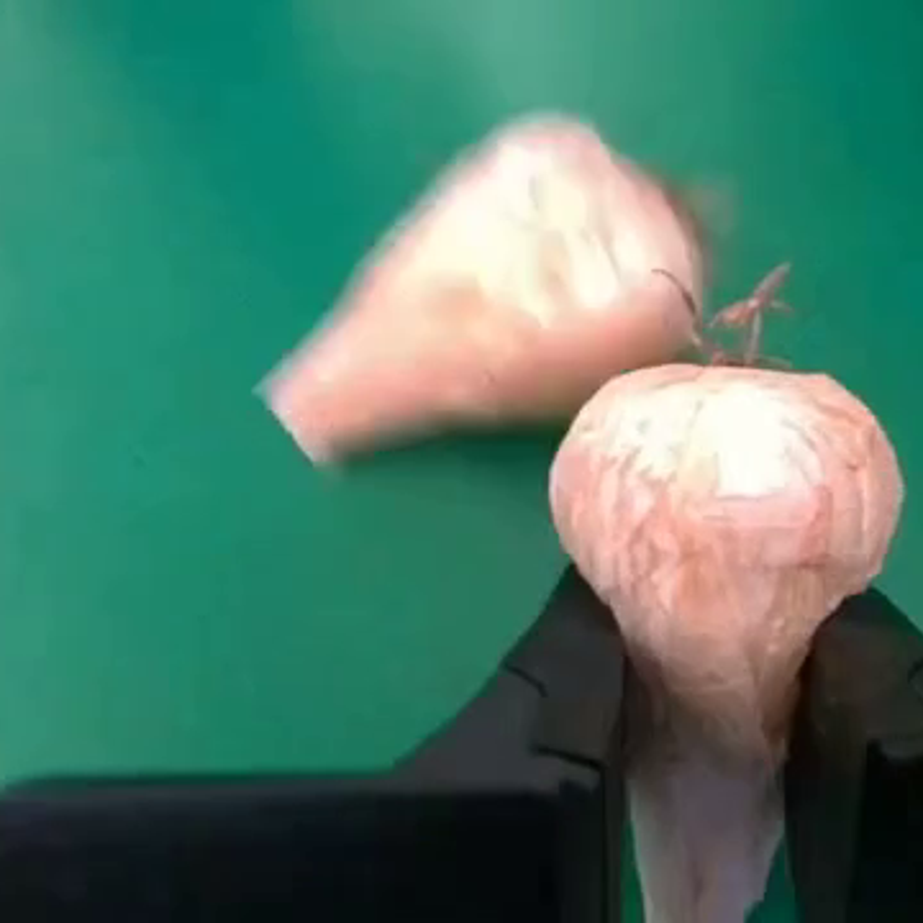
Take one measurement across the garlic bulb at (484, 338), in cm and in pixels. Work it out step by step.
Actual size ≈ 5.9 cm
Edges: (378, 445), (647, 177)
Size in pixels = √((647 − 378)² + (445 − 177)²) = 380 px
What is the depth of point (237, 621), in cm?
13.3
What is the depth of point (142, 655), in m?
0.131
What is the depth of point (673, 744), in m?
0.092
